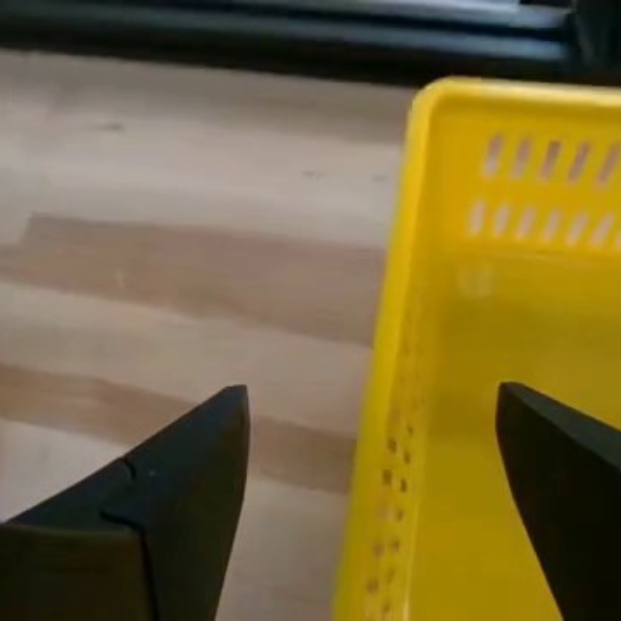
the yellow basket @ x=592, y=328 approach-axis distance ahead of gripper	0.058 meters
the yellow basket @ x=592, y=328 offset left or right of the fingertips	right 0.068 meters
